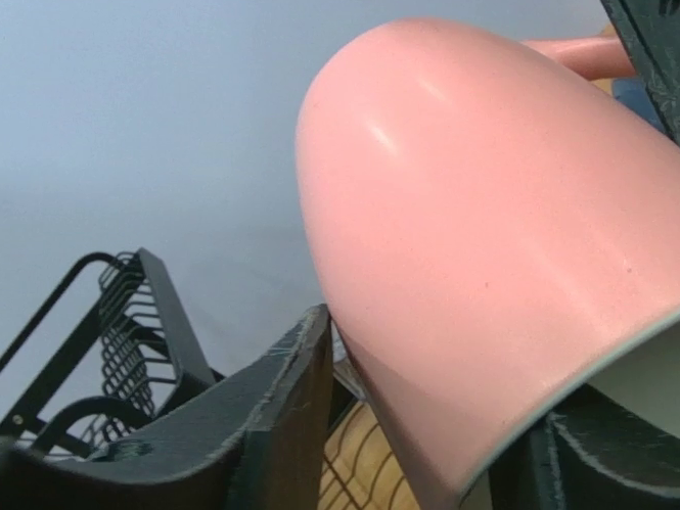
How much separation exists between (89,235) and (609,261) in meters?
0.572

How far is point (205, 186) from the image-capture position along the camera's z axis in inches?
24.52

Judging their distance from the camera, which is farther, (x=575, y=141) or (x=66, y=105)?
(x=66, y=105)

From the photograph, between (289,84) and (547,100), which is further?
(289,84)

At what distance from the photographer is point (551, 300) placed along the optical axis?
0.093 metres

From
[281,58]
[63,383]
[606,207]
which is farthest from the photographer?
[281,58]

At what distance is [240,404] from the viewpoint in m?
0.092

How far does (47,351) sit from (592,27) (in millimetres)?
623

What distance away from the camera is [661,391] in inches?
5.25

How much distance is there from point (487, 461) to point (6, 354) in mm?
469

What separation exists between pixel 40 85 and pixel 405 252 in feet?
1.771

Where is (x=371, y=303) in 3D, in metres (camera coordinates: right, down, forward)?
(0.006, 0.008, 0.115)

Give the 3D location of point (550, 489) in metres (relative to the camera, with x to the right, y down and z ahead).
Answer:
(0.023, 0.026, 0.072)

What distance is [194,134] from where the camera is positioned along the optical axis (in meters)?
0.609

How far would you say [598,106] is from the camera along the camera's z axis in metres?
0.114

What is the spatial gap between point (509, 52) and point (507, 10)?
0.606 metres

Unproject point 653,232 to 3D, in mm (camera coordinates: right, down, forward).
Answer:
(46, -3, 93)

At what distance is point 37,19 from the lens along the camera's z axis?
0.554m

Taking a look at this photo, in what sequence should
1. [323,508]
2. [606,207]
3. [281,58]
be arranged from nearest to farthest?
[606,207] → [323,508] → [281,58]

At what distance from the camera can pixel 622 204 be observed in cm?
9.7

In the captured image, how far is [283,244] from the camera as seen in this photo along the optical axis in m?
0.657

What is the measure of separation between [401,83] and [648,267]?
5.8cm

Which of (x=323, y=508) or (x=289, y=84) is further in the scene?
(x=289, y=84)
